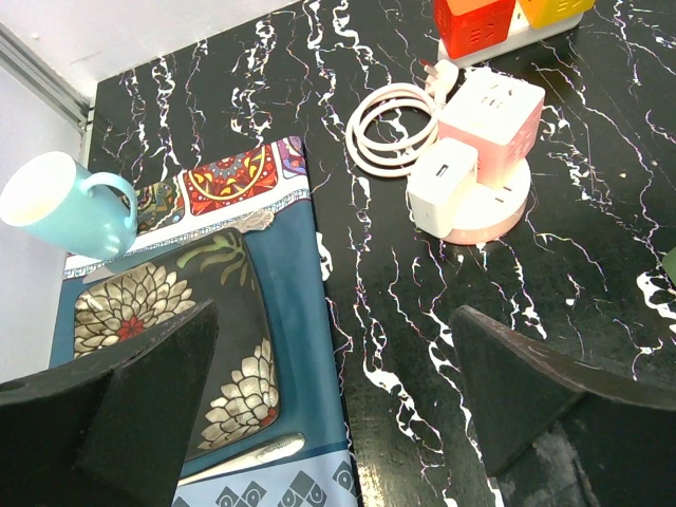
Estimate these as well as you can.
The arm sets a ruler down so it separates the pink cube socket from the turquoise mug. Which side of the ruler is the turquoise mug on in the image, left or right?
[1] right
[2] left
2
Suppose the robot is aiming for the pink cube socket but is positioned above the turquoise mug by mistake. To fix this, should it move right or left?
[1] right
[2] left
1
